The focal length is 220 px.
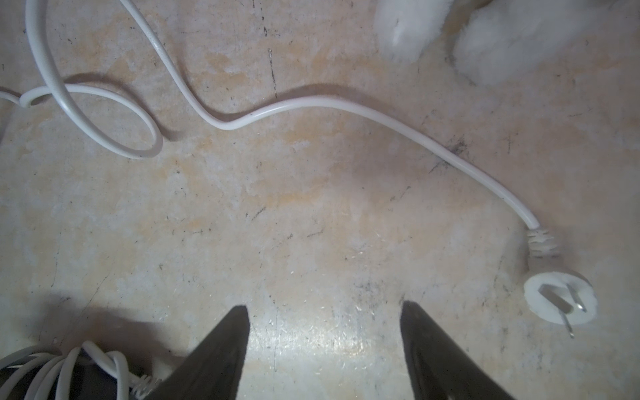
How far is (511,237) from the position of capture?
17.0cm

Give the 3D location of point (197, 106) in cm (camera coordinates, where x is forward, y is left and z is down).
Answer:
(21.4, 12.0, -8.0)

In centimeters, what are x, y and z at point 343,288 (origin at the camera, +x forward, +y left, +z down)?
(19.2, -1.8, 7.3)

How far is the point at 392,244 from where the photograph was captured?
18.5 centimetres

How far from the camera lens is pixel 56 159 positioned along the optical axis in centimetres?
24.8

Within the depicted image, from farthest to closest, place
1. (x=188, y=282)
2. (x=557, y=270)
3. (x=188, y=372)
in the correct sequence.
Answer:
(x=188, y=282), (x=557, y=270), (x=188, y=372)

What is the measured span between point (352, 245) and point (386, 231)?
3.1 cm

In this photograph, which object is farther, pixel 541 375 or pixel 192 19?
pixel 192 19

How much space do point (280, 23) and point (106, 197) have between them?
0.24 m

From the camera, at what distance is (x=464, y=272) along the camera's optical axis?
175 mm

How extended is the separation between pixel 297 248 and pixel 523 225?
7.00 inches

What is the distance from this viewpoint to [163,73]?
8.90 inches

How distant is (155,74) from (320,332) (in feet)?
0.93

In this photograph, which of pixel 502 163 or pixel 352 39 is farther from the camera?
pixel 352 39

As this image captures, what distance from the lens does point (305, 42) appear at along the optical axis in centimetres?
20.0

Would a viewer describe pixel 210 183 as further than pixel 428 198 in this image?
Yes

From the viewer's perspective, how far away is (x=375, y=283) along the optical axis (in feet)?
0.61

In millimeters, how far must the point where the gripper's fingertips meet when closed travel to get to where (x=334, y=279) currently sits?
100

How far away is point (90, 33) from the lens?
0.24 meters

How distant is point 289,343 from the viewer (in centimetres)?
20.0

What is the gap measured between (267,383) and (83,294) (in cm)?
21.8

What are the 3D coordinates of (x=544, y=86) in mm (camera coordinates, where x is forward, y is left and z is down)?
(167, -167, -77)

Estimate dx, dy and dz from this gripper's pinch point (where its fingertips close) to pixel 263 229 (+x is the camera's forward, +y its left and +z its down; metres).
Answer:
(0.110, 0.054, -0.023)

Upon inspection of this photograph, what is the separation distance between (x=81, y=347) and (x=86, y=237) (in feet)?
0.33

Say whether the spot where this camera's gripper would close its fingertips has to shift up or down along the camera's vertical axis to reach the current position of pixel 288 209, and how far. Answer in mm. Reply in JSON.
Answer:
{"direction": "up", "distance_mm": 40}

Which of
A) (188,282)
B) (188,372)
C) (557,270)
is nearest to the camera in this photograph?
(188,372)

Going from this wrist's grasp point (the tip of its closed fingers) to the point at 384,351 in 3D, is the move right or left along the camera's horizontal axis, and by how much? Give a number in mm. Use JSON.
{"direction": "right", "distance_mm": 50}
